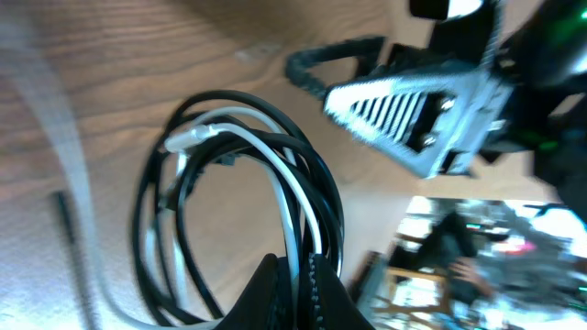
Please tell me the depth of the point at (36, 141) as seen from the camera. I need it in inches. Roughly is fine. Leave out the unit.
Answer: 8
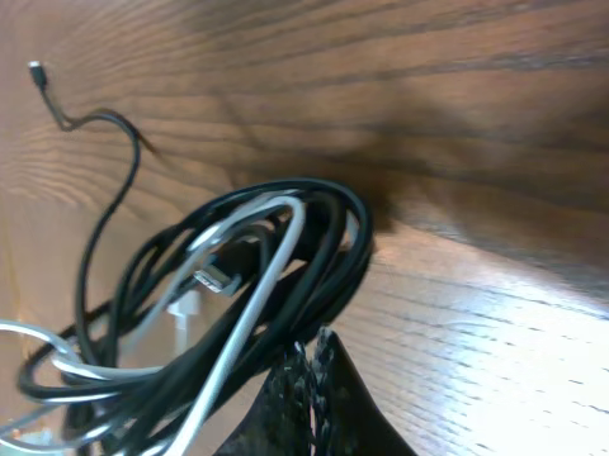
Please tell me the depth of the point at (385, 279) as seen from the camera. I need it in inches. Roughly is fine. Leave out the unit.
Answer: 6
